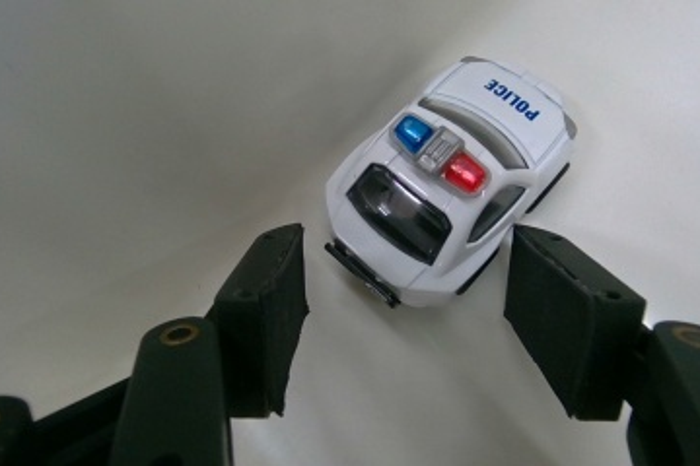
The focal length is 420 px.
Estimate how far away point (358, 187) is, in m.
0.09
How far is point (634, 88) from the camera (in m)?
0.11
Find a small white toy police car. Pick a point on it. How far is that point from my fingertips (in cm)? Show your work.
Where the fingertips would meet: at (403, 265), depth ~ 11.2 cm
Small white toy police car: at (432, 189), depth ~ 8.3 cm
Ahead = object depth - fingertip depth = 8.3 - 11.2 = -2.9 cm
Right of the fingertips ~ 0.3 cm
Down from the fingertips ~ -1.7 cm
Total distance = sqrt(ahead**2 + right**2 + down**2) = sqrt((-2.9)**2 + 0.3**2 + (-1.7)**2) = 3.4 cm
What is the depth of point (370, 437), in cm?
11.2
